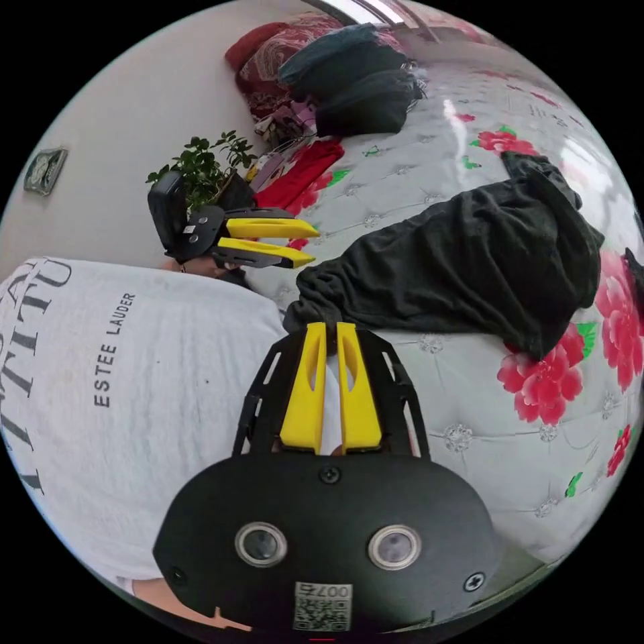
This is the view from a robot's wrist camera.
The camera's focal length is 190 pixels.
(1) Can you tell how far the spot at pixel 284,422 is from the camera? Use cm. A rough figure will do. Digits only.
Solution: 6
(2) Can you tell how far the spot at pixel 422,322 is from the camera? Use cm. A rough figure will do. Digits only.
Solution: 19
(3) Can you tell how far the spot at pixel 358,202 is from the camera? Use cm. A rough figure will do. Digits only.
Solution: 30
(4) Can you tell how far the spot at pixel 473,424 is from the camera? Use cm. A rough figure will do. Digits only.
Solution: 14
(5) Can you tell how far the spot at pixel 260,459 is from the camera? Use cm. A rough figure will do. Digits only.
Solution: 5
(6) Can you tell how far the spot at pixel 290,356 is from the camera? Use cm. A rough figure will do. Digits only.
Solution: 9
